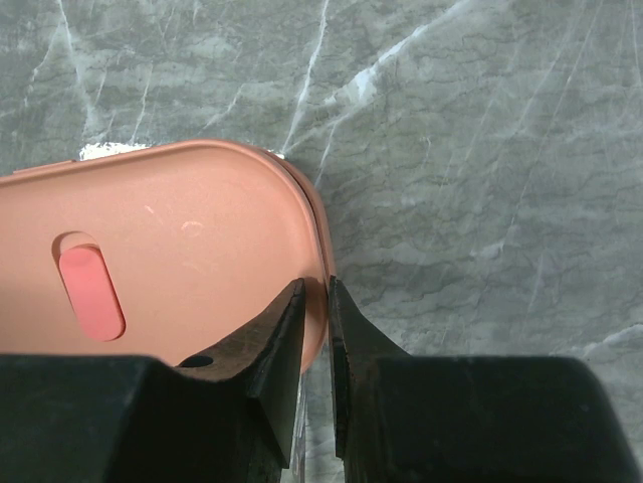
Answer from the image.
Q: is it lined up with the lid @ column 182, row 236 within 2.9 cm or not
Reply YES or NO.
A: NO
